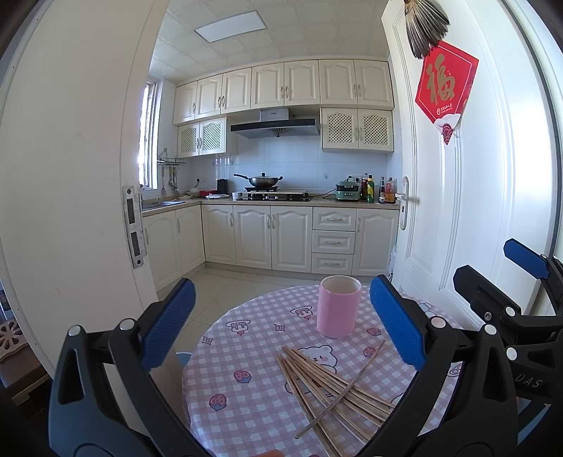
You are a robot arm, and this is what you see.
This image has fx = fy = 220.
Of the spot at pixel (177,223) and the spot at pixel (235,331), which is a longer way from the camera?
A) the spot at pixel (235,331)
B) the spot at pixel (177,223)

B)

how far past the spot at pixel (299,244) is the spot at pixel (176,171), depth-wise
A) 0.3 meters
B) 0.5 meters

B)

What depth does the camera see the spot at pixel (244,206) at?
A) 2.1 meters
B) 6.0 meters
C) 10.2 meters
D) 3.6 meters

A)

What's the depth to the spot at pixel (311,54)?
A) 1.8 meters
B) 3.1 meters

A)

